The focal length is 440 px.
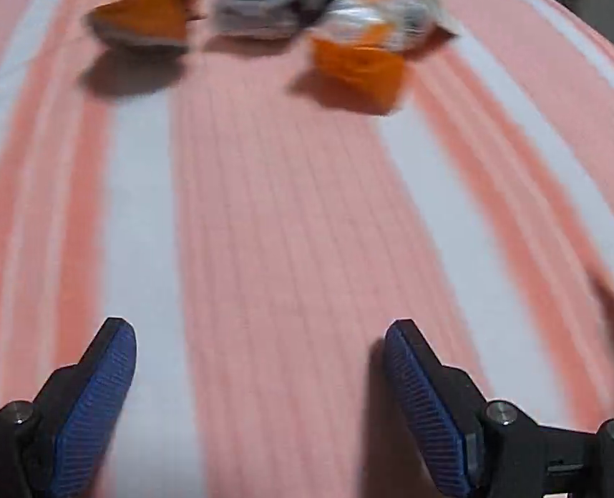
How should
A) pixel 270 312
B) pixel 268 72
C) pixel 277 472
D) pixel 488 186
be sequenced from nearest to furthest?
pixel 277 472 < pixel 270 312 < pixel 488 186 < pixel 268 72

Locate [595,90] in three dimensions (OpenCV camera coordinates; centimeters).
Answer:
(20.5, -10.2, 24.1)

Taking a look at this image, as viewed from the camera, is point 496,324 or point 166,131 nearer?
point 496,324

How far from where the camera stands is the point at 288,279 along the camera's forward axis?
0.15 m

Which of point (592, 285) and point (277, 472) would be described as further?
point (592, 285)

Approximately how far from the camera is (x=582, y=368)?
5.36 inches

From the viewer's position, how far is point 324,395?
0.13m

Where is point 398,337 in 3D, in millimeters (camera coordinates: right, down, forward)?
(25, 24, 117)

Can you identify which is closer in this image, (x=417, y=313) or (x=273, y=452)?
(x=273, y=452)

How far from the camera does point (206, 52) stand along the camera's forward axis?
0.21 metres

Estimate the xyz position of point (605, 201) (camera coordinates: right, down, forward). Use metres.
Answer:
(0.153, -0.019, 0.184)

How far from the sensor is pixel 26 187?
0.16 metres

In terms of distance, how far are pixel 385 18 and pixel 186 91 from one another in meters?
0.10

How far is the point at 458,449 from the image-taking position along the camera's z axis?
0.08 metres

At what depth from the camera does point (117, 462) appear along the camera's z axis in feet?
0.36

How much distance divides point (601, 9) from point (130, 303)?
0.98 m

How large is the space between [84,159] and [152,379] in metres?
0.10

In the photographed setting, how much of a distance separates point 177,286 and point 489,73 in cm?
20.7

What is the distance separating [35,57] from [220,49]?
0.12 metres

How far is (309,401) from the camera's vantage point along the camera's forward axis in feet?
0.42

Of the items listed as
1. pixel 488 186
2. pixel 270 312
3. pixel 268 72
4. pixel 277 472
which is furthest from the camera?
pixel 268 72

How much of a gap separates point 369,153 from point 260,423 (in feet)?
0.38

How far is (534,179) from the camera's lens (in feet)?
0.60
